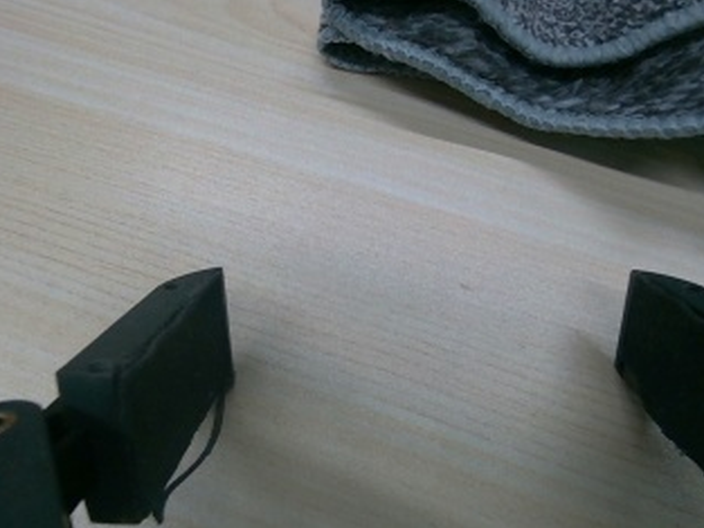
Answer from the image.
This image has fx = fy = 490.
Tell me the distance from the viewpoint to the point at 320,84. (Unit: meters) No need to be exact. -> Approx. 0.15 meters.
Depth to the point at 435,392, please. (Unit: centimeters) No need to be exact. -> Approx. 10 centimeters.
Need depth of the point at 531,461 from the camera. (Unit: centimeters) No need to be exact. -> Approx. 9 centimeters.
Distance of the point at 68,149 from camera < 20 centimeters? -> Yes.
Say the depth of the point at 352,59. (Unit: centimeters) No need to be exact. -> Approx. 15 centimeters.
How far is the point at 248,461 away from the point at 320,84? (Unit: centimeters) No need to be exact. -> Approx. 10 centimeters.
